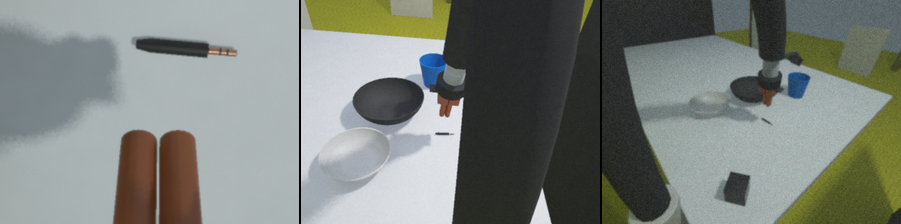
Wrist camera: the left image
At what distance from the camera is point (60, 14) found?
202 mm

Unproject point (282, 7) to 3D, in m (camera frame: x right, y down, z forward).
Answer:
(0.061, -0.048, 0.184)

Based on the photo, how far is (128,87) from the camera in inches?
8.76

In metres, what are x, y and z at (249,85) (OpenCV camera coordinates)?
(0.052, -0.014, 0.211)

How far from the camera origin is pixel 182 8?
191 mm

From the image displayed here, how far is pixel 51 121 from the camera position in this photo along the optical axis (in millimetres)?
245

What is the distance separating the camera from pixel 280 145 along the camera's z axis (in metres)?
0.231

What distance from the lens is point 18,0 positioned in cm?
20.1

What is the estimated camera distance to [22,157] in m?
0.266

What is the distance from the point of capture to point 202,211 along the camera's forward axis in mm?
272

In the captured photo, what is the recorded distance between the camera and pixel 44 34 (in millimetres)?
211
